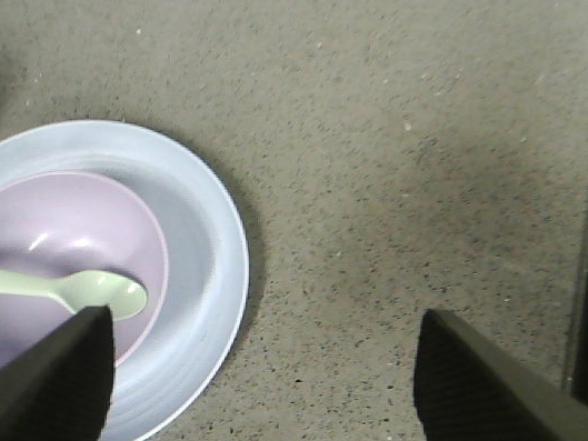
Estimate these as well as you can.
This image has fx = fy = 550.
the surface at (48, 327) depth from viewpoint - 13.8 in
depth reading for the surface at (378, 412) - 13.9 in
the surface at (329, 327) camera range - 14.7 in
